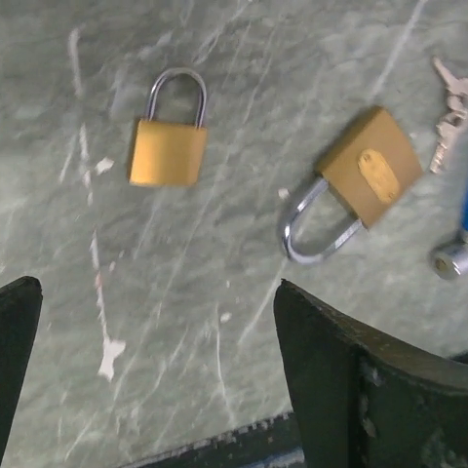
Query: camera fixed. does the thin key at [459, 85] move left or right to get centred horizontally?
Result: left
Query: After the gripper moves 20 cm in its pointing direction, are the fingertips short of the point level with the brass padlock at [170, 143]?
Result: no
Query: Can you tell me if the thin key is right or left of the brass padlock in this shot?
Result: right
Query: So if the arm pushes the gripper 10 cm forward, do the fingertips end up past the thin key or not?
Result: no
